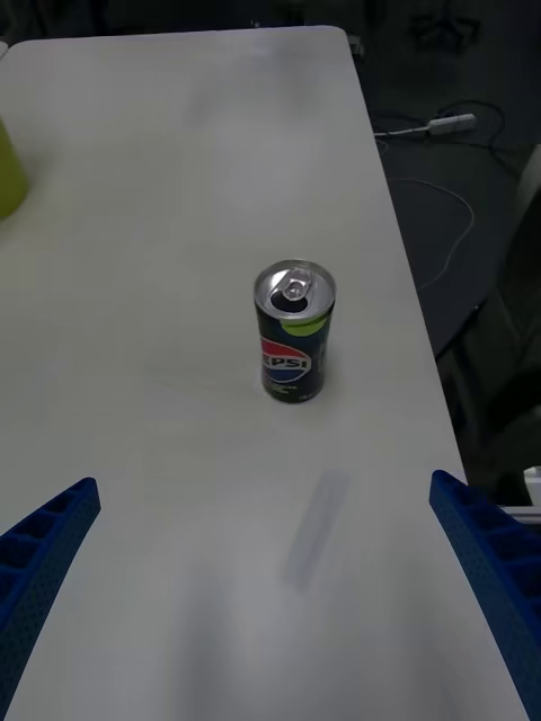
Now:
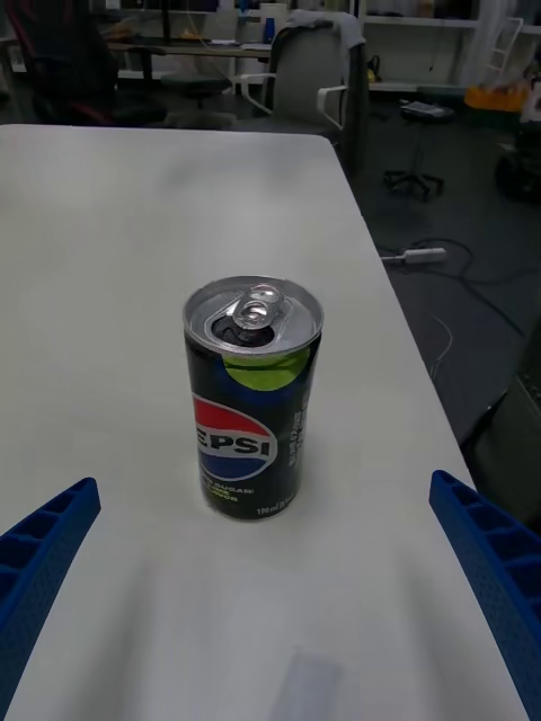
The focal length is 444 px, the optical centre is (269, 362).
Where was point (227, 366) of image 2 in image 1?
[282, 324]
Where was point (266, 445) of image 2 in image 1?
[304, 362]
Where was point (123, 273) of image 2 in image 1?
[177, 217]
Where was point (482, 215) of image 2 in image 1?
[522, 66]
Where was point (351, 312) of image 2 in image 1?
[361, 244]
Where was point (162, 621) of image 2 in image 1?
[250, 459]
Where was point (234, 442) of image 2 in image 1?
[286, 361]
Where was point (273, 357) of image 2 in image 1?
[307, 319]
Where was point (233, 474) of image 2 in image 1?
[285, 378]
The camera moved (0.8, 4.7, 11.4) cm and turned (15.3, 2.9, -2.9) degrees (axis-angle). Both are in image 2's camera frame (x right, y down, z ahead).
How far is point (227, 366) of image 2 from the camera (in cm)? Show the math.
Match in image 1: (282, 324)
Lens distortion: small
With the camera's turn undone = (282, 324) rotated by (-15.3, -2.9, 2.9) degrees = (258, 444)
Shift in y = 444 - 366 = 78 px
Pixels from centre = 444 - 362 = 82 px
Depth = (focal length * move down - pixels from centre * move ahead) / shift = (444 * 4.7 - 82 * 11.4) / 78 = (2086.8 - 934.8) / 78 = 1152 / 78 = 14.8 cm
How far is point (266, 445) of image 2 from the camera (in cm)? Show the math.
Match in image 1: (304, 362)
Lens distortion: small
With the camera's turn undone = (304, 362) rotated by (-15.3, -2.9, 2.9) degrees = (279, 485)
Shift in y = 485 - 445 = 40 px
Pixels from centre = 485 - 362 = 123 px
Depth = (focal length * move down - pixels from centre * move ahead) / shift = (444 * 4.7 - 123 * 11.4) / 40 = (2086.8 - 1402.2) / 40 = 684.6 / 40 = 17.1 cm
